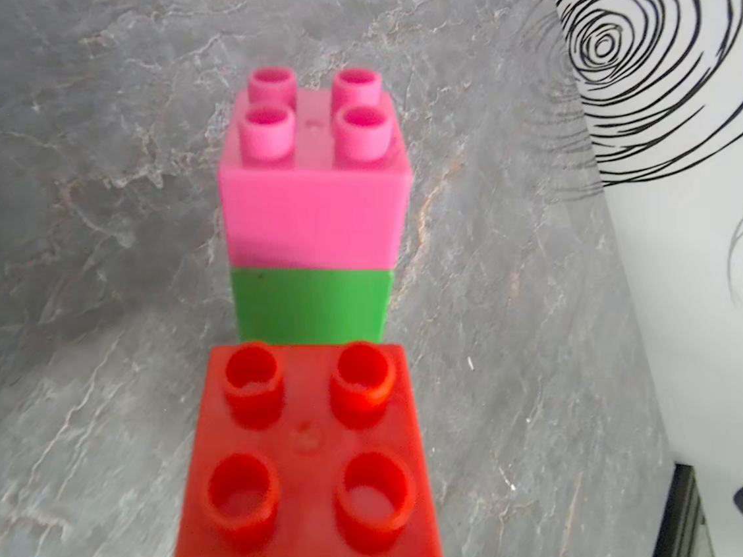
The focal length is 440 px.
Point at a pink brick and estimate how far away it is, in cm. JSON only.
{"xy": [311, 209], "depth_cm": 7.5}
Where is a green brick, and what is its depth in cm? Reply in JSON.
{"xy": [294, 307], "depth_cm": 9.1}
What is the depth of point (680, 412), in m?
0.570
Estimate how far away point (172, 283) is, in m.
0.163
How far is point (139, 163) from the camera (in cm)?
15.9
